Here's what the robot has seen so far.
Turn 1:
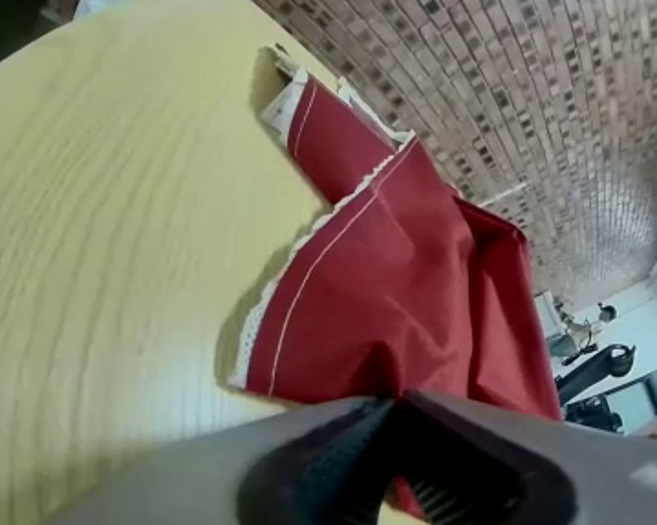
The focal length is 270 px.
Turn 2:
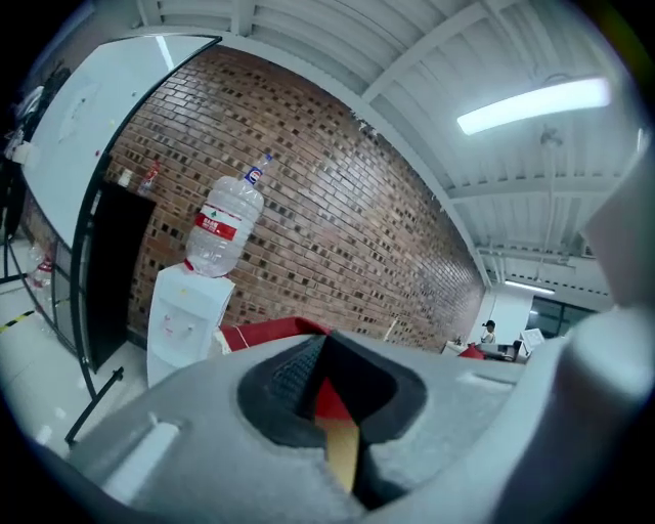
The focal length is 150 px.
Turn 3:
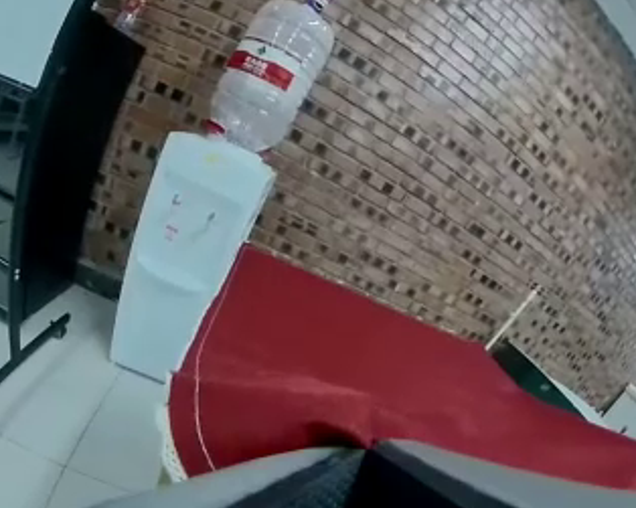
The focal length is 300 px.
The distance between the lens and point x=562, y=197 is 1280 mm.
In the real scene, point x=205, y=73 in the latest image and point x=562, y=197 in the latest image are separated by 1703 mm, point to point.
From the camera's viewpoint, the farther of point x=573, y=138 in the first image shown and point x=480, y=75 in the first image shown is point x=573, y=138 in the first image shown.
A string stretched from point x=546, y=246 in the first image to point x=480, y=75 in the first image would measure 1615 mm.
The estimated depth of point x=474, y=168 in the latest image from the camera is 1228 mm.
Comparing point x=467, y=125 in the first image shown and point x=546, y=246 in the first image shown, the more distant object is point x=546, y=246 in the first image shown.
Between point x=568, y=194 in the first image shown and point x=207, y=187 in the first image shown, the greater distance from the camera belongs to point x=568, y=194 in the first image shown.
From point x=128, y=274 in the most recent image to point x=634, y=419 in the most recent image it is 3863 mm.
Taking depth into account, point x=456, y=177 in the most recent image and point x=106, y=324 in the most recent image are 1616 mm apart.
